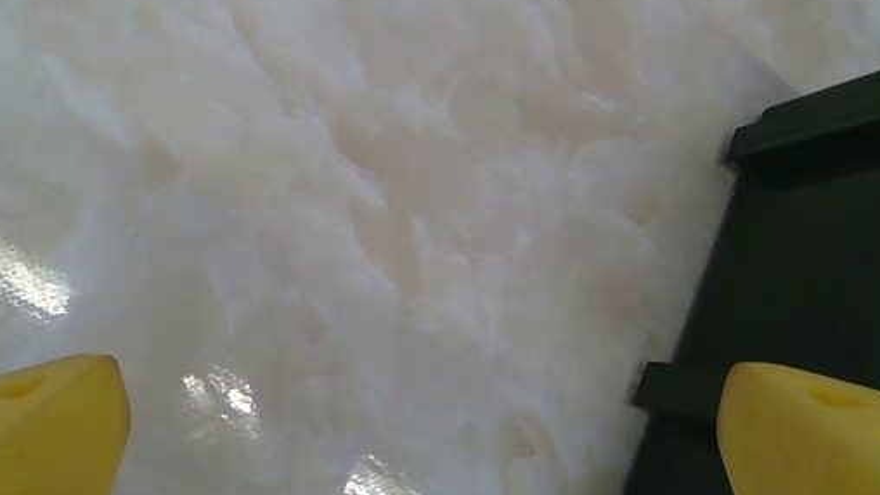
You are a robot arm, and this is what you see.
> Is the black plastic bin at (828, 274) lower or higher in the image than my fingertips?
In the image, the black plastic bin at (828, 274) appears higher than the fingertips.
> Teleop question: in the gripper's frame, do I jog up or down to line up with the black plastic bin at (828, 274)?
You'd move down.
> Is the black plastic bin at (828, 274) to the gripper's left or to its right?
Right!
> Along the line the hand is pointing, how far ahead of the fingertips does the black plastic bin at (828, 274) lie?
That'd be 7.5 cm.
